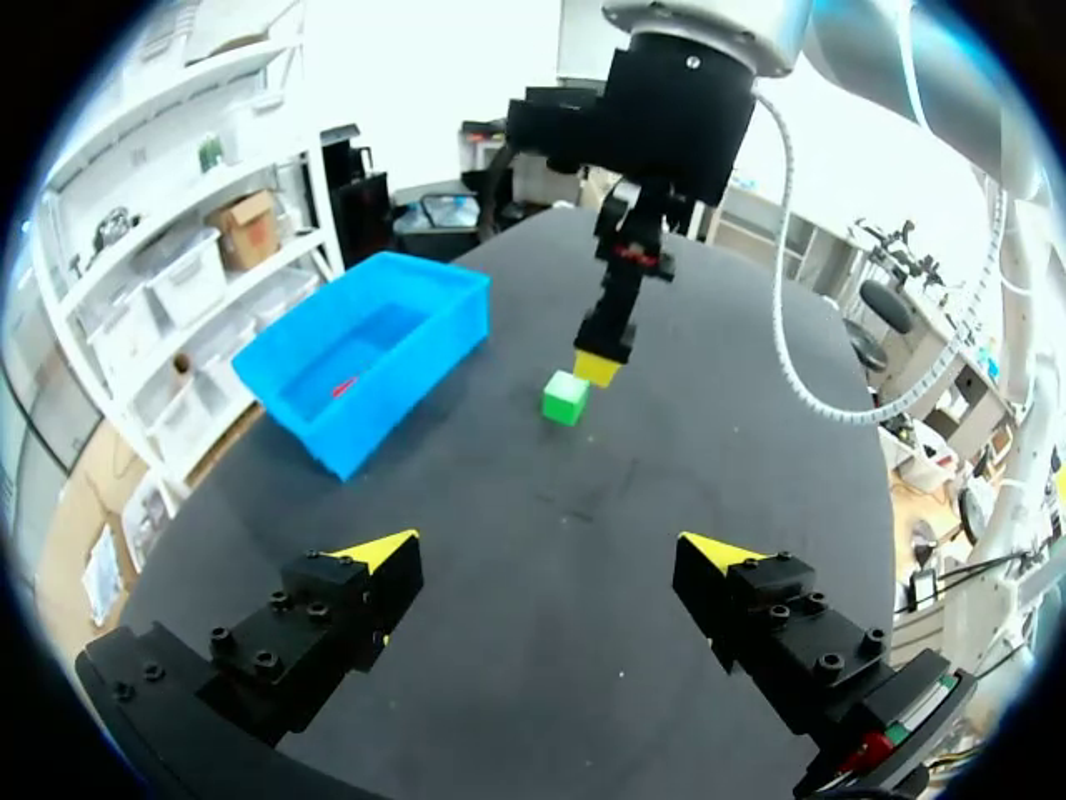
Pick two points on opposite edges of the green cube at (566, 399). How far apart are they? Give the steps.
Real span: about 3.4 cm
Edge pixels: (545, 390), (583, 407)
Span in the image = sqrt((583 - 545)^2 + (407 - 390)^2) = 42 px
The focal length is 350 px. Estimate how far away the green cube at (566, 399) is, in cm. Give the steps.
Depth = focal length * real span / span in the image = 350 * 3.4 / 42 = 28.3 cm
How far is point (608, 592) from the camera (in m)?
0.21
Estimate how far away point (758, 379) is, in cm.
36.7
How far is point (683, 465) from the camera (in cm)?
28.1
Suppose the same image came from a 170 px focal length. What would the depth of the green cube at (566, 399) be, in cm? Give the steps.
Depth = focal length * real span / span in the image = 170 * 3.4 / 42 = 13.8 cm
